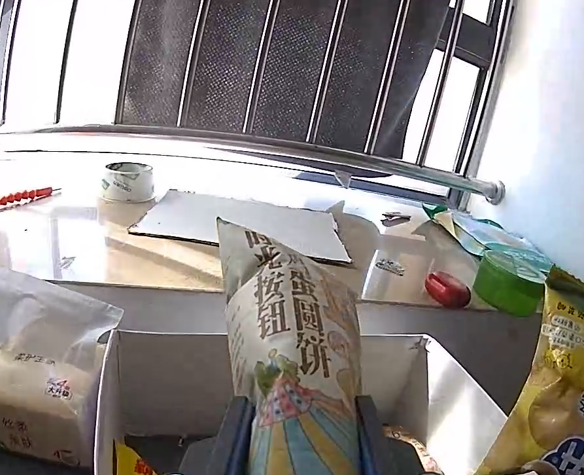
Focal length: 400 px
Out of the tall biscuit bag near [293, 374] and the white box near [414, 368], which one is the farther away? white box
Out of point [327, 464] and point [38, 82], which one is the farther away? point [38, 82]
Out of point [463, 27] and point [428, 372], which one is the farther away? point [463, 27]
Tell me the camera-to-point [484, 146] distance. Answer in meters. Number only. 0.94
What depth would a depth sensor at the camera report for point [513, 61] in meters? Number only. 0.84
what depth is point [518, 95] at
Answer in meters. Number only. 0.83
